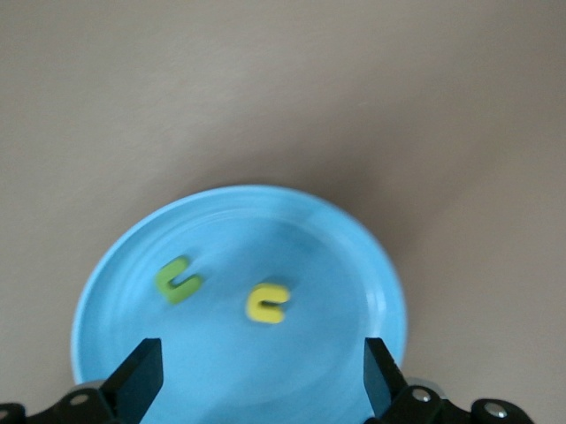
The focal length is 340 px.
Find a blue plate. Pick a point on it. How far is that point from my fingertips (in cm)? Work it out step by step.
Where the fingertips would meet: at (264, 345), depth ≈ 16.4 cm
Blue plate: at (234, 368), depth ≈ 22.4 cm
Ahead = object depth − fingertip depth = 22.4 − 16.4 = 6.0 cm
Right of the fingertips ≈ -2.3 cm
Down from the fingertips ≈ 3.8 cm
Straight-line distance = √(ahead² + right² + down²) = √(6.0² + (-2.3)² + 3.8²) = 7.5 cm
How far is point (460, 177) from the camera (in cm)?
23.6
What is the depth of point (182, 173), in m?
0.21
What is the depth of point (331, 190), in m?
0.22
